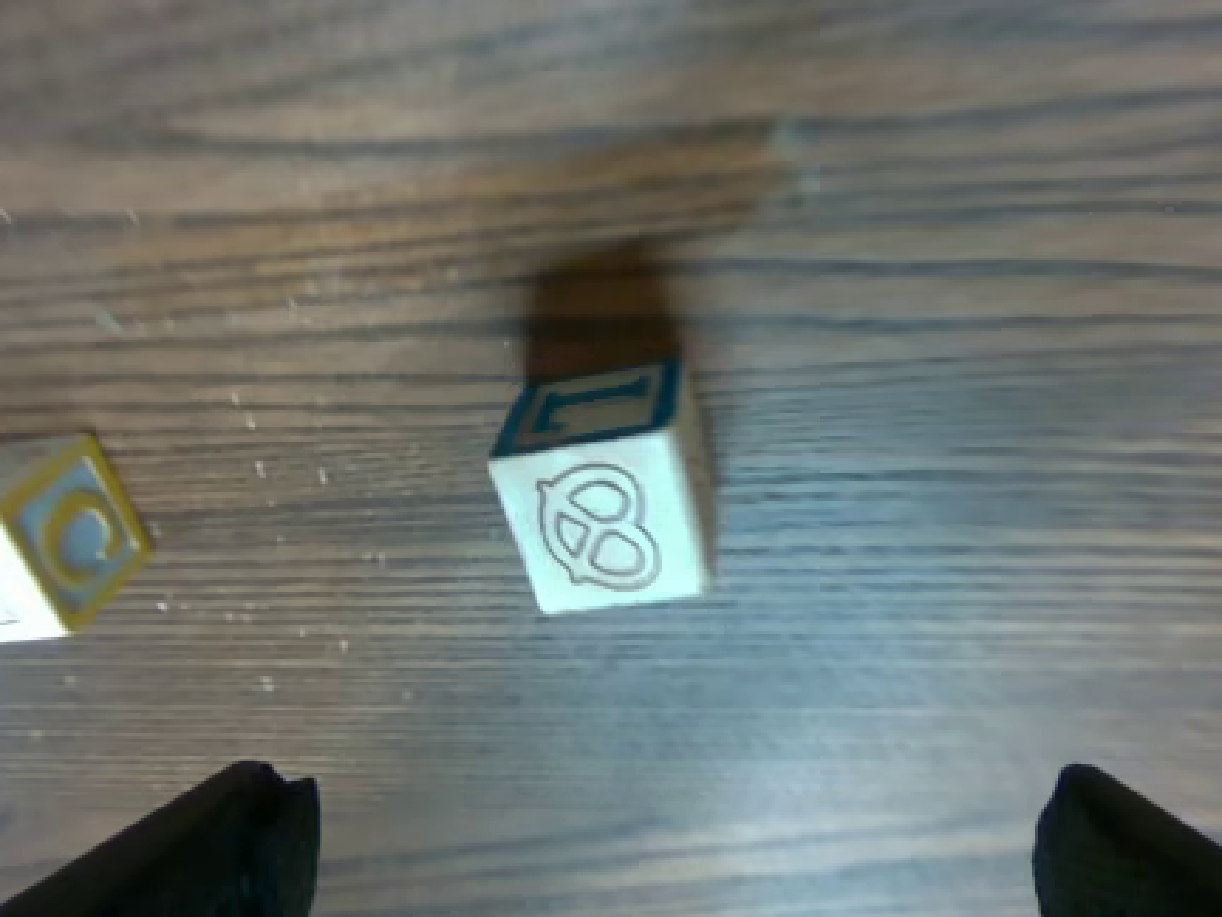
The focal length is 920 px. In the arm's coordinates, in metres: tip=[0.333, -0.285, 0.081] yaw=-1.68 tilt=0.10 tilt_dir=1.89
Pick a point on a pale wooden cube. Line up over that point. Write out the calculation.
Pale wooden cube: pixel (598, 465)
Going straight down, the gripper lands at: (669, 541)
Error right in the picture ≈ -0.010 m
Error up in the picture ≈ 0.013 m
Picture right, in the arm's axes = (cos(yaw), sin(yaw)) = (cos(-1.68), sin(-1.68)) = (-0.109, -0.994)
Picture up, in the arm's axes = (-sin(yaw), cos(yaw)) = (0.994, -0.109)
Move = error right × picture right + error up × picture up = -0.010 × (-0.109, -0.994) + 0.013 × (0.994, -0.109) = (0.014, 0.009) m
Goal = tip + move = (0.333, -0.285) + (0.014, 0.009) = (0.347, -0.276) m
Distance to move = √(0.014² + 0.009²) = 0.017 m
Lined up already (within 0.02 m)? 0.017 < 0.02, so yes
